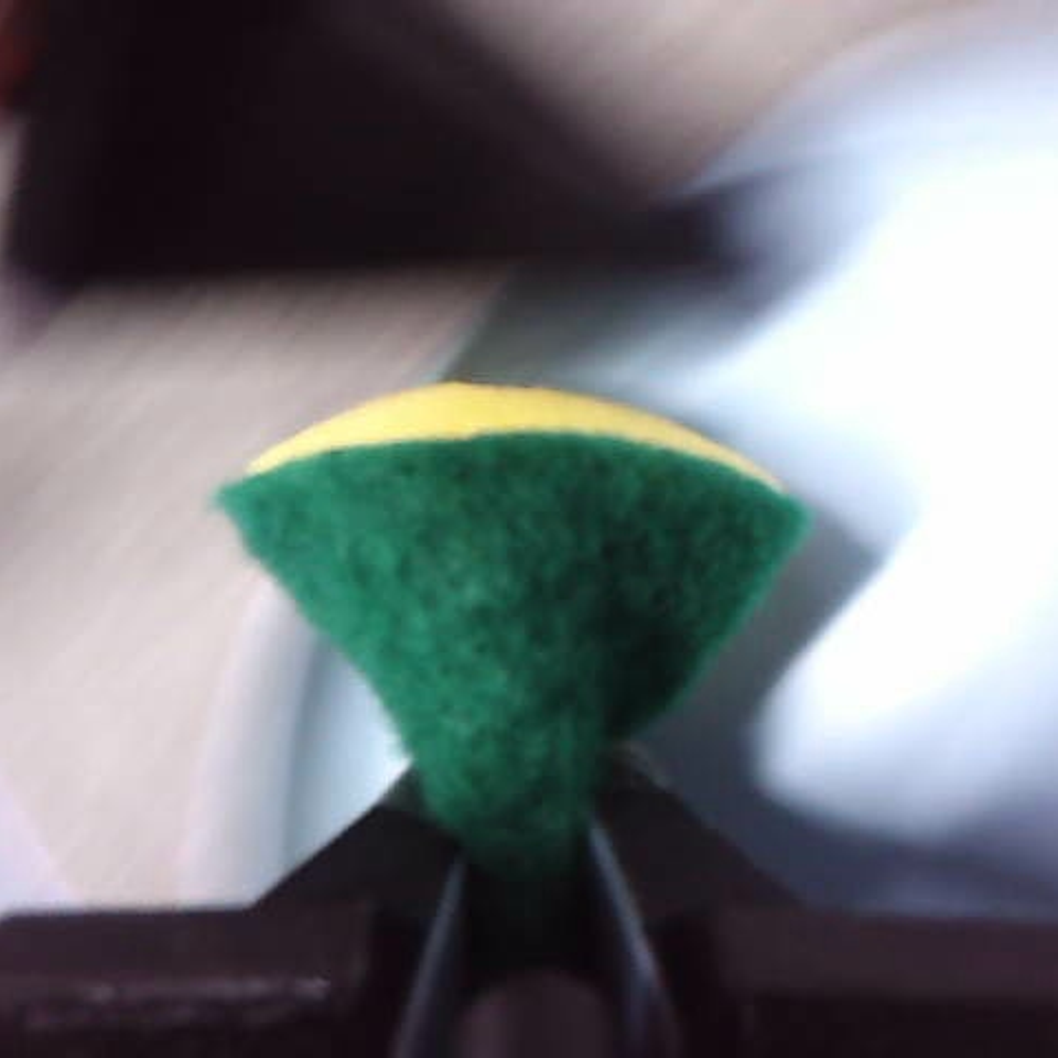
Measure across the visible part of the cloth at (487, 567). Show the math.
True span ~ 4.8 cm
Edges: (304, 431), (670, 703)
Span in pixels = sqrt((670 - 304)**2 + (703 - 431)**2) = 456 px
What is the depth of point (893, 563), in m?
0.170
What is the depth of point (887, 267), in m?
0.180
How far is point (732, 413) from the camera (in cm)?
18.5
